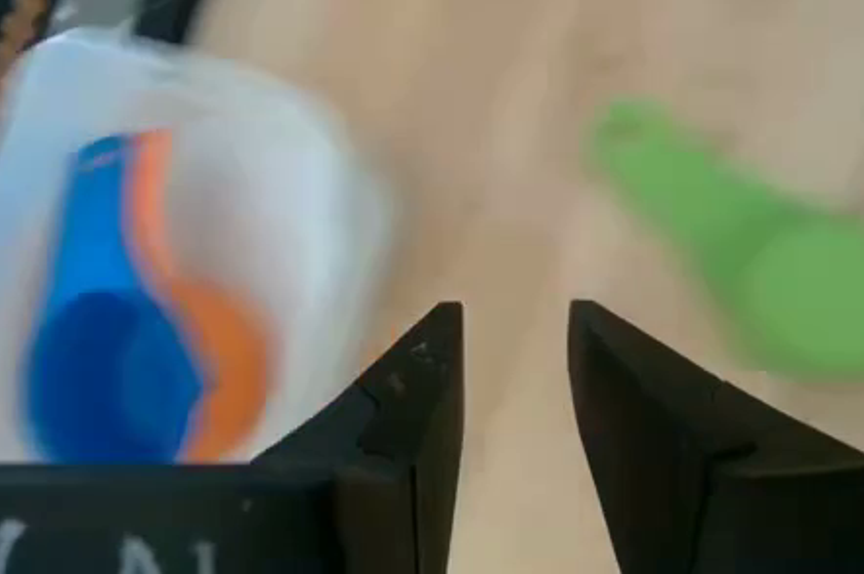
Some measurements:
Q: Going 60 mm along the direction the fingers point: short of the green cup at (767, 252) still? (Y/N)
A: Y
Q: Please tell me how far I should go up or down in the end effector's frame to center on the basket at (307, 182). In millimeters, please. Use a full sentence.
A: For the arm to point straight at the basket at (307, 182), its up/down shift in gripper coordinates is 21 mm down.
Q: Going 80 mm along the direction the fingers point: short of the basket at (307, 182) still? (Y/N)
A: Y
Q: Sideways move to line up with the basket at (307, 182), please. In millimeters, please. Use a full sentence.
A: In the left-right direction, the basket at (307, 182) is displaced from the claw by 78 mm left.
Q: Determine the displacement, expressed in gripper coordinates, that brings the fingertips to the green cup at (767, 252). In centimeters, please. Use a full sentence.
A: The hand-frame displacement from the fingertips to the green cup at (767, 252) is 9.4 cm right, 2.6 cm down and 10.3 cm forward.
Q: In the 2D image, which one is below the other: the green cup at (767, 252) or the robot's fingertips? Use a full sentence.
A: The robot's fingertips appear below the green cup at (767, 252) in the 2D image.
